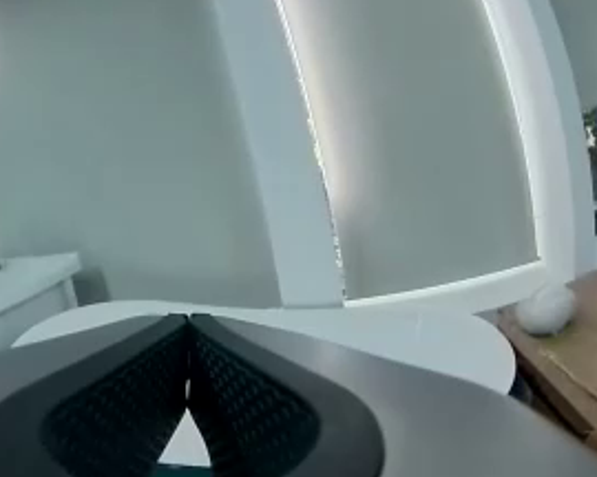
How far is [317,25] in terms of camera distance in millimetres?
1075

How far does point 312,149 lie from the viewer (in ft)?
3.417

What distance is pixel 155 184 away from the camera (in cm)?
125.0

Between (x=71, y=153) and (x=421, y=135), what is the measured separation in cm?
144.8

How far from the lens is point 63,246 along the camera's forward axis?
1347 mm

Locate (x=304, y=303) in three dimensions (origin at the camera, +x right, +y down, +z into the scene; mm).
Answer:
(22, 220, 1179)

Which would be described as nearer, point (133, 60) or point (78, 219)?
point (133, 60)

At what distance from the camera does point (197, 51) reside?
1.107 meters

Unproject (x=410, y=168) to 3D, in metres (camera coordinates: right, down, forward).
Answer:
(0.402, -0.232, 1.204)

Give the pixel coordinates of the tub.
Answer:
[392, 341]

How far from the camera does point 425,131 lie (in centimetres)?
116.8

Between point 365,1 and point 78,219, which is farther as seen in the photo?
point 78,219

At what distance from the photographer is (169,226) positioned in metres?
1.292

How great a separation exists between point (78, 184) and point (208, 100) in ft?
2.380

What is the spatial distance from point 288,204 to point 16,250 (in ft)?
4.817

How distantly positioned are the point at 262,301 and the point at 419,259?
608 millimetres

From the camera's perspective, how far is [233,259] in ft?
4.319

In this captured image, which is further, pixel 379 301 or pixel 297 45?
pixel 379 301
